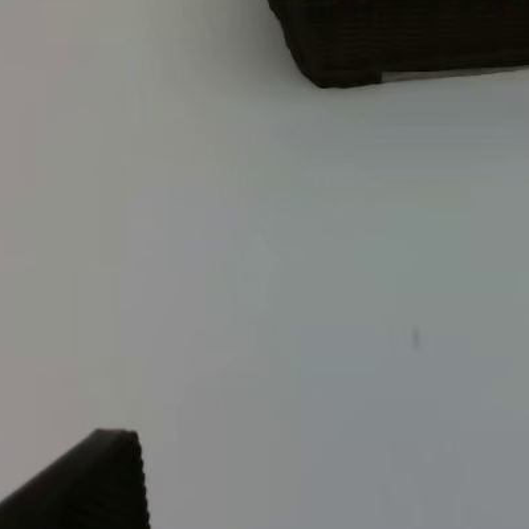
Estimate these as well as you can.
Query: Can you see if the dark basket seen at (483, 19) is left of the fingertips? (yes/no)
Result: No
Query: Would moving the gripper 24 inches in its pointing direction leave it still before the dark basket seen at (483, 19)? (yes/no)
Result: No
